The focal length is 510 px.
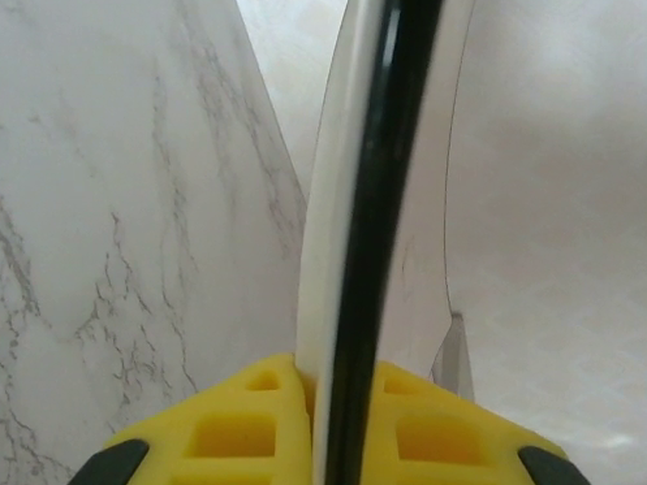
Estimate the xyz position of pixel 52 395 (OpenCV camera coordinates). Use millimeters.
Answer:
(-96, 55, 182)

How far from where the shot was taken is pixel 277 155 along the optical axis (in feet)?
1.242

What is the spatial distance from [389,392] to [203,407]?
2.9cm

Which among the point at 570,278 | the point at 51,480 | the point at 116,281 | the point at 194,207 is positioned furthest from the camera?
the point at 570,278

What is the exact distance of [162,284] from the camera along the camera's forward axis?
0.244m

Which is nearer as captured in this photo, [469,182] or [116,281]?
[116,281]

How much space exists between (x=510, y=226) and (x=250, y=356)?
21.9 centimetres

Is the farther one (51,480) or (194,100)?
(194,100)

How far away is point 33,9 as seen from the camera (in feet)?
0.599

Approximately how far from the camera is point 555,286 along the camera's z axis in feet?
1.370

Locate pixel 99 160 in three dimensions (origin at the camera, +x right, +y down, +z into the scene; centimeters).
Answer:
(-9.2, -3.4, 21.0)

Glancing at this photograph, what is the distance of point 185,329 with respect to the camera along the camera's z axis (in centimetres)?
25.8

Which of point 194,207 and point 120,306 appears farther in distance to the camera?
point 194,207

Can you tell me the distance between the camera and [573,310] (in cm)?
42.9

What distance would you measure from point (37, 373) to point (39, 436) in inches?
0.84

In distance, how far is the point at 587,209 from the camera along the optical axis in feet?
1.196

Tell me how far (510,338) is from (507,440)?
0.435m

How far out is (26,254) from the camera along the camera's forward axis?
175mm

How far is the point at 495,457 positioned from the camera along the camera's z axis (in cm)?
6.2

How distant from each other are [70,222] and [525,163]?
0.291m

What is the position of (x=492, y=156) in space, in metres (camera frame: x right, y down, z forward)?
(0.120, -0.061, 0.357)

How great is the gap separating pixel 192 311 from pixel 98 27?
13.9 cm

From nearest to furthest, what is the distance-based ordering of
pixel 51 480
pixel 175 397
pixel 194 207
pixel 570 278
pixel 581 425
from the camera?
pixel 51 480 → pixel 175 397 → pixel 194 207 → pixel 570 278 → pixel 581 425
